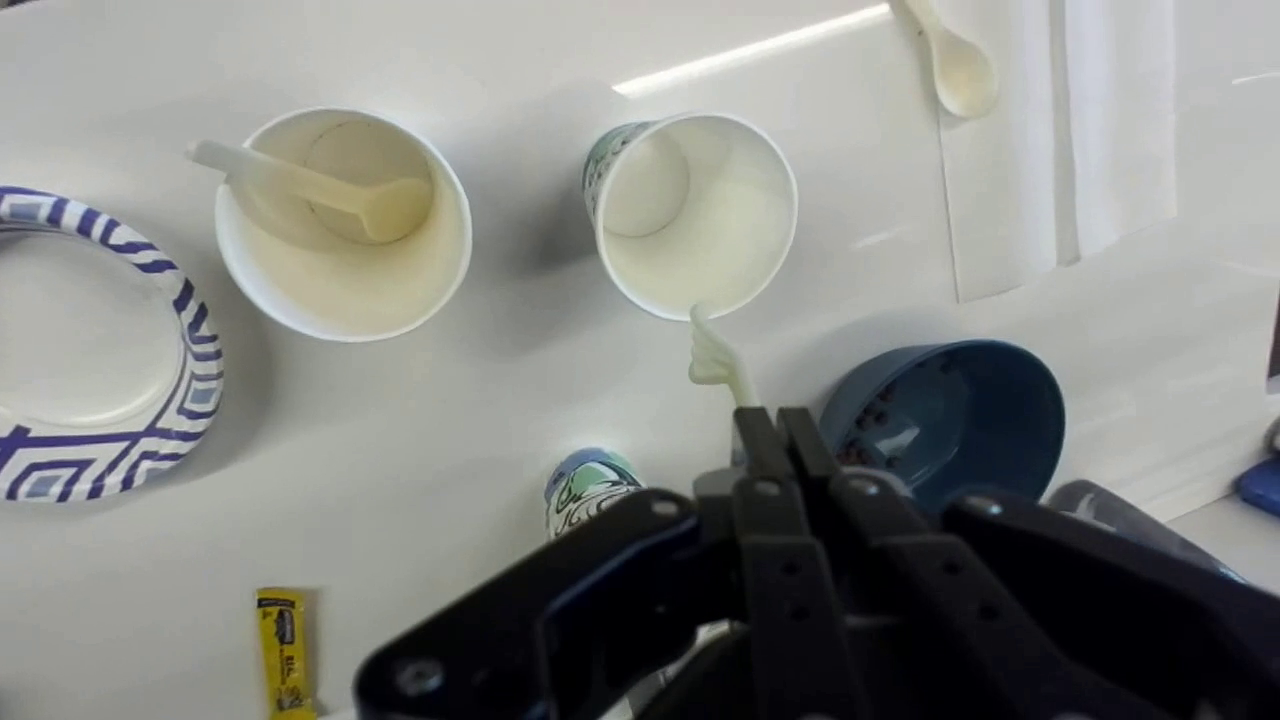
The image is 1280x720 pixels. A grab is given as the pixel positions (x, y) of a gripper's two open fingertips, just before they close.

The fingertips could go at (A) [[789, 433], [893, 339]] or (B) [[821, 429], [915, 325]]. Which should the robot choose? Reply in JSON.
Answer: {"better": "B", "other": "finger_hits_object"}

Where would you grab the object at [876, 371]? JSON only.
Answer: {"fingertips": [[842, 365], [885, 396]]}

